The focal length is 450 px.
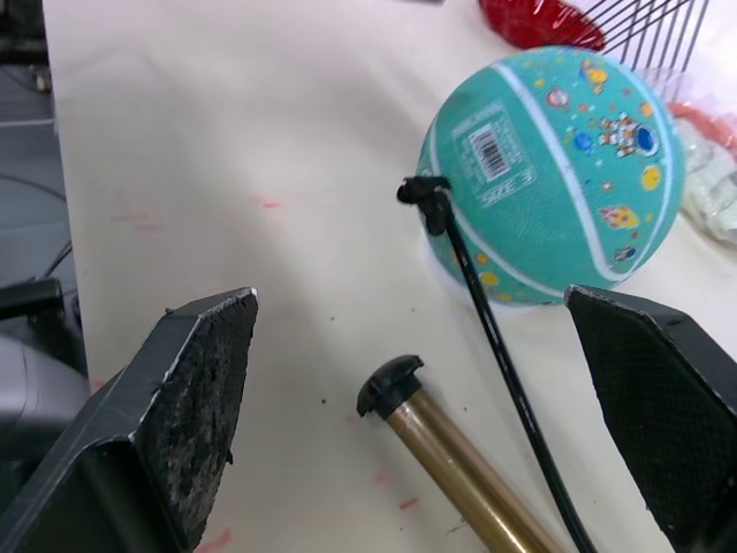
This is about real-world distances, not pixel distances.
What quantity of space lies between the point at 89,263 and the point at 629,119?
1.038 feet

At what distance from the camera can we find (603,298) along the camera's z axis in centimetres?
8.7

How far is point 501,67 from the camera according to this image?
10.40 inches

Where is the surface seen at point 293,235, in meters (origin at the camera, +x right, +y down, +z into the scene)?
(-0.055, -0.027, 0.327)

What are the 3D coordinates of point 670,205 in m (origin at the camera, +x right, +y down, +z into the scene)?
(0.166, -0.037, 0.246)

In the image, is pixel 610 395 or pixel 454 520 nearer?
pixel 610 395

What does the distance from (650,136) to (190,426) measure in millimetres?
261

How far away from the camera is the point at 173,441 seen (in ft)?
0.205

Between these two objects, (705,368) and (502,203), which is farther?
(502,203)

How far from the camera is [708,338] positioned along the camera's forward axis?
69 millimetres

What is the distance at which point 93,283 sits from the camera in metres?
0.264

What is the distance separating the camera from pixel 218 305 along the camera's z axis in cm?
8.0

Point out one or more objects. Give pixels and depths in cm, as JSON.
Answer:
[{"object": "pump", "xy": [461, 468], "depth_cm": 22.9}]

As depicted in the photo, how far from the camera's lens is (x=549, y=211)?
24.5cm

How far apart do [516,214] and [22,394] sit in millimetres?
427

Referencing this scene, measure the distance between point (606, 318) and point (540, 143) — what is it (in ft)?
0.589

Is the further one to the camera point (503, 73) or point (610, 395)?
point (503, 73)

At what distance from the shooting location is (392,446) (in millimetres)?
255
